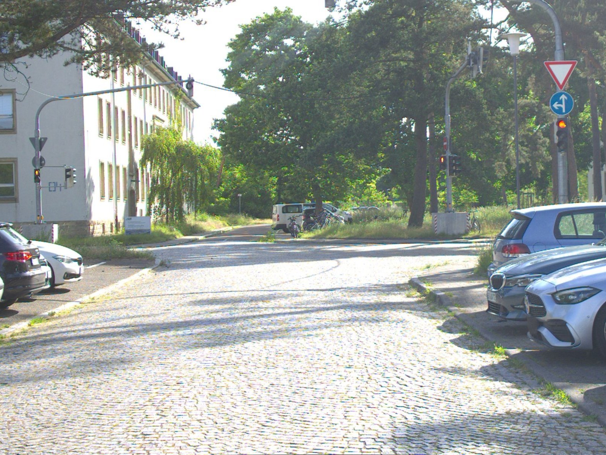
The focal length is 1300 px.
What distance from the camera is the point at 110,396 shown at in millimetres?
10536

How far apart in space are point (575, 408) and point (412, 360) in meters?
2.88

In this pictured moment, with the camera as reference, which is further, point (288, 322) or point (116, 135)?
point (116, 135)

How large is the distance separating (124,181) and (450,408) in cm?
6578

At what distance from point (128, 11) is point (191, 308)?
669 inches

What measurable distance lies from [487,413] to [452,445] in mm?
1481

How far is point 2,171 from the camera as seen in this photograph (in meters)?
65.8

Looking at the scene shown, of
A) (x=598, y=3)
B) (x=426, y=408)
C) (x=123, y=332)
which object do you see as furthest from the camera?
(x=598, y=3)

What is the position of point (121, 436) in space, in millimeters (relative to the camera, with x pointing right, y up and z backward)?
(-1207, -1376, -8615)

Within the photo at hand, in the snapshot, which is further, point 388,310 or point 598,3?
point 598,3

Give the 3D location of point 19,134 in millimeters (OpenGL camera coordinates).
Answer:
(-14302, 4671, -65721)

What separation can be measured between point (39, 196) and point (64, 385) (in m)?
55.5

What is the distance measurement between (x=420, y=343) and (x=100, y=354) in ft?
11.6

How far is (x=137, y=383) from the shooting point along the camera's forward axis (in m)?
11.3

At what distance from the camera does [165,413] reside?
9.61 m

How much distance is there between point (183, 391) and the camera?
1062 centimetres

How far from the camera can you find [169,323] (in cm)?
1727

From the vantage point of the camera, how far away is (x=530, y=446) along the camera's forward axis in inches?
334

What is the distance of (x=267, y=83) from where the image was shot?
77176 millimetres

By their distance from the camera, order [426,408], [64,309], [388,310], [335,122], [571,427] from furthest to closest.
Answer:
[335,122], [64,309], [388,310], [426,408], [571,427]

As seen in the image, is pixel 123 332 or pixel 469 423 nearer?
pixel 469 423

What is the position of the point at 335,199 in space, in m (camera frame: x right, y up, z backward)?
(1.86, 1.59, -74.27)

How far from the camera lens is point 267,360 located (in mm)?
12788
